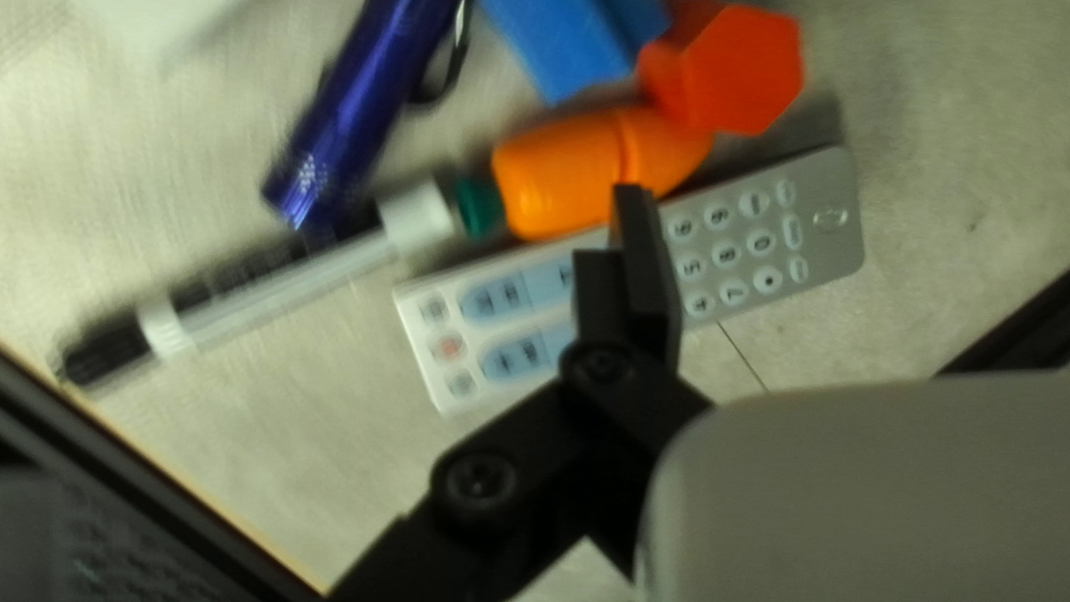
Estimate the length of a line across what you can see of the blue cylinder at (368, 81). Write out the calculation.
Real size ≈ 2.2 cm
Edge pixels: (334, 63), (406, 102)
Apparent size = √((406 − 334)² + (102 − 63)²) = 82 px
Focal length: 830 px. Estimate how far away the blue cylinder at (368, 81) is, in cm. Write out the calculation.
Depth = focal length × real size ÷ apparent size = 830 × 2.2 ÷ 82 = 22.3 cm
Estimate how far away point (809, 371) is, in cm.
32.6
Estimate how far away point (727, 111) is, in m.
0.23
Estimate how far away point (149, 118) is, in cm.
23.1
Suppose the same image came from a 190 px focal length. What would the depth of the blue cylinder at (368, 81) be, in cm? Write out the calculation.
Depth = focal length × real size ÷ apparent size = 190 × 2.2 ÷ 82 = 5.1 cm
